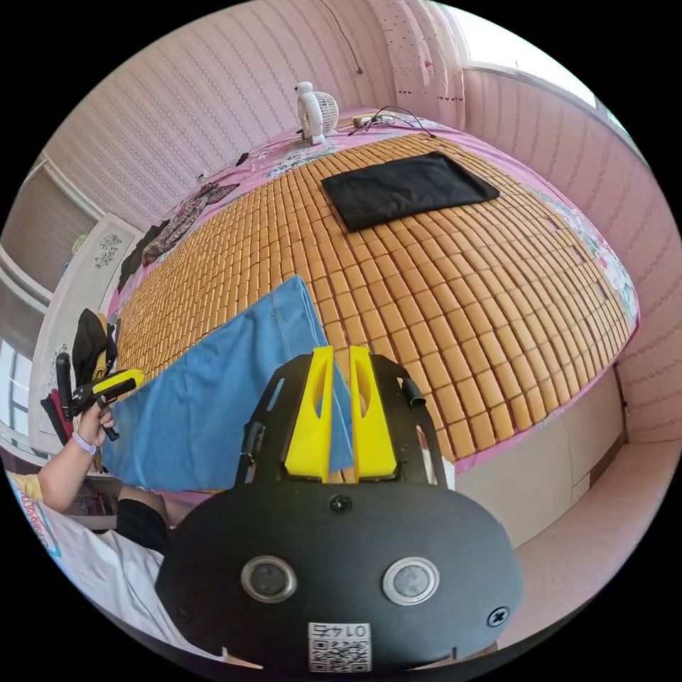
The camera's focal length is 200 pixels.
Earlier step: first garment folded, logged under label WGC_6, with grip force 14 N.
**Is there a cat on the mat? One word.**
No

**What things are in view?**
A bed with a tiled mat, folded blue denim, a folded black cloth, a small white fan, dark clothes, a person's arm and grippers with yellow fingers.

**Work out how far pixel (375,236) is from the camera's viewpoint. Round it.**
0.28 meters.

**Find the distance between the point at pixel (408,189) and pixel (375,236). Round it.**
0.14 meters.

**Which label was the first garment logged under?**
Label WGC_6

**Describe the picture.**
A fisheye view over a black gripper with yellow fingers shows a bed with a tan tiled mat, folded blue denim and a black cloth on it, in a room with pink walls, while a person at the left holds another gripper.

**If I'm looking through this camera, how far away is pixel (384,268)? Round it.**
0.25 meters.

